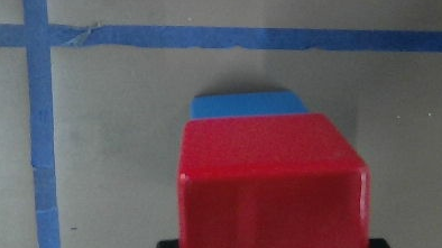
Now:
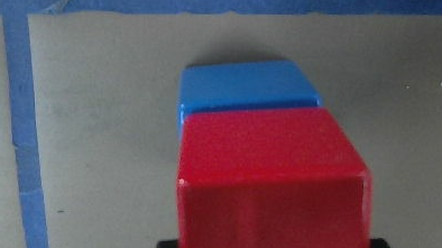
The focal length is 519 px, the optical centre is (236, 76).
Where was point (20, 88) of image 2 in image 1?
[41, 114]
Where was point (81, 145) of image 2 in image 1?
[95, 167]
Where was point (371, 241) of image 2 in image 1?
on the gripper
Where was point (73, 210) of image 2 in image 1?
[86, 228]
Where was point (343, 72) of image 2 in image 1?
[339, 103]
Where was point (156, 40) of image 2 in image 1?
[168, 72]
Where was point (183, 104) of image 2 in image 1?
hidden
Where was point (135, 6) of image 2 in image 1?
[149, 40]
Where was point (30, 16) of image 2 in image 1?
[53, 48]
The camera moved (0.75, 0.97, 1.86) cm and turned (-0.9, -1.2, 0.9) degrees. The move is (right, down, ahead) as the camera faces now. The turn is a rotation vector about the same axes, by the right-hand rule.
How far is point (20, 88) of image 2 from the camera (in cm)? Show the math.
In image 1: (41, 114)
Lens distortion: small
Corrected for the turn = (41, 114) rotated by (0.9, 1.2, -0.9) degrees = (54, 109)
Shift in x = 54 - 20 = 34 px
Pixels from centre = 54 - 236 = -182 px
Depth = (focal length · move right - pixels from centre · move ahead) / shift = (519 · 0.75 - (-182) · 1.86) / 34 = (389.25 - (-338.52)) / 34 = 727.77 / 34 = 21.4 cm
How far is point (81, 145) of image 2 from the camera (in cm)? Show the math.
In image 1: (95, 167)
Lens distortion: small
Corrected for the turn = (95, 167) rotated by (0.9, 1.2, -0.9) degrees = (108, 160)
Shift in x = 108 - 81 = 27 px
Pixels from centre = 108 - 236 = -128 px
Depth = (focal length · move right - pixels from centre · move ahead) / shift = (519 · 0.75 - (-128) · 1.86) / 27 = (389.25 - (-238.08)) / 27 = 627.33 / 27 = 23.2 cm
